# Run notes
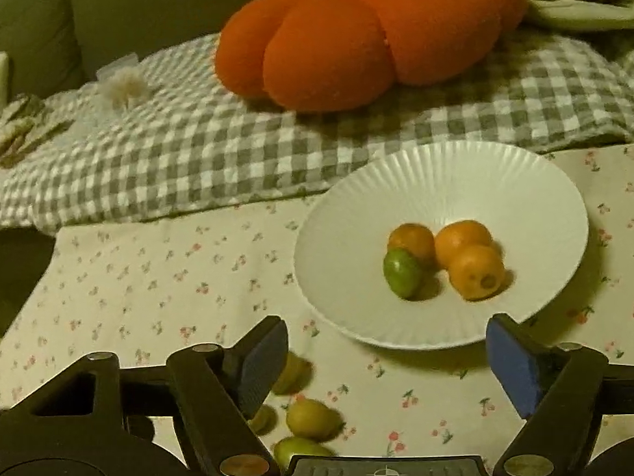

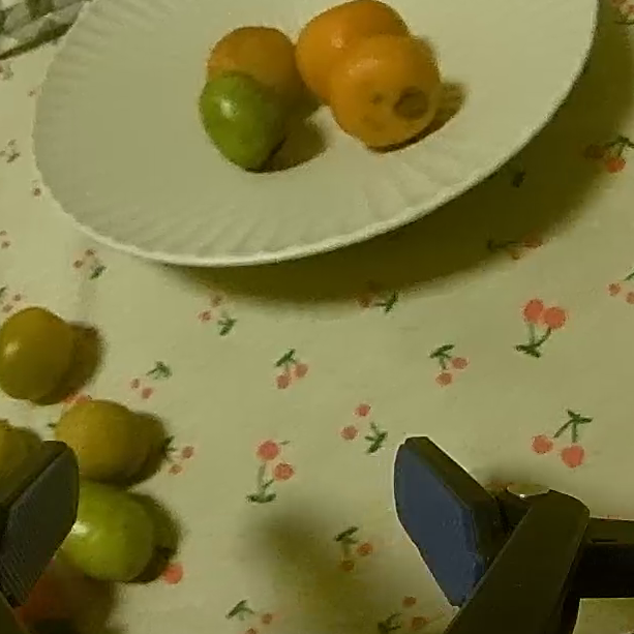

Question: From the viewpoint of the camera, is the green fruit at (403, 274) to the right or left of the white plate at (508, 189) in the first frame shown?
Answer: left

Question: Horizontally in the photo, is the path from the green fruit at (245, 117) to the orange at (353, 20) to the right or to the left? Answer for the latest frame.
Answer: right

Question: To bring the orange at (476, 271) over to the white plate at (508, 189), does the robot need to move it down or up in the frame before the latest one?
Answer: up

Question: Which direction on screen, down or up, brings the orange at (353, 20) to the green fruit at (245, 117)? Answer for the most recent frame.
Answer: down

